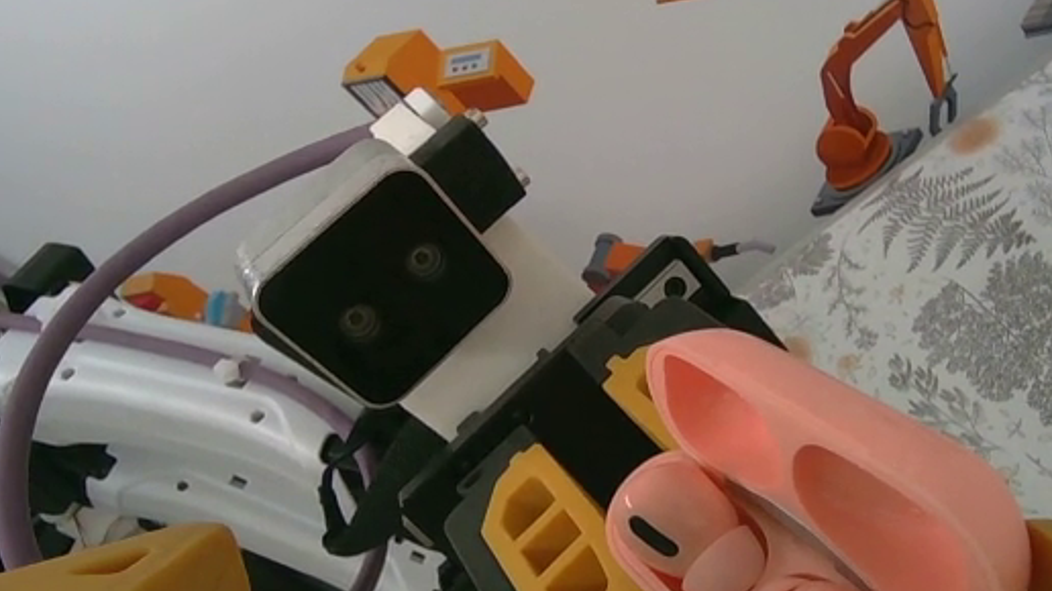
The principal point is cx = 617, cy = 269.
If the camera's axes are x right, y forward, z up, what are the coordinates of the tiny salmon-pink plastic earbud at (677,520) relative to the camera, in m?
(0.008, 0.108, -0.034)
